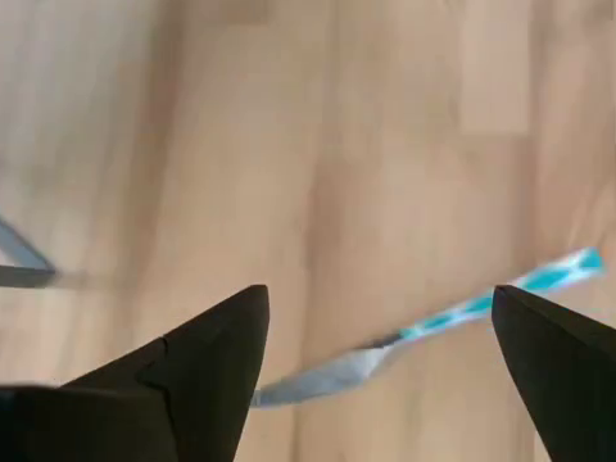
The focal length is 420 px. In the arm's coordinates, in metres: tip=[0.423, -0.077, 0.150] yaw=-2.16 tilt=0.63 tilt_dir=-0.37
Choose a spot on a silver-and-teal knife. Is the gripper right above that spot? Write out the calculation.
Silver-and-teal knife: at (448, 318)
Where the gripper would land: (403, 329)
Gap right in the picture: about 0.026 m
Gap up in the picture: about 0.006 m
Picture right, in the arm's axes = (cos(yaw), sin(yaw)) = (cos(-2.16), sin(-2.16)) = (-0.556, -0.831)
Picture up, in the arm's axes = (-sin(yaw), cos(yaw)) = (0.831, -0.556)
Move = gap right * picture right + gap up * picture up = 0.026 * (-0.556, -0.831) + 0.006 * (0.831, -0.556) = (-0.009, -0.025) m
Goal = tip + move = (0.423, -0.077) + (-0.009, -0.025) = (0.414, -0.102) m
Length of the move = sqrt((-0.009)^2 + (-0.025)^2) = 0.027 m
Lined up (within 0.02 m)? 0.027 >= 0.02, so no
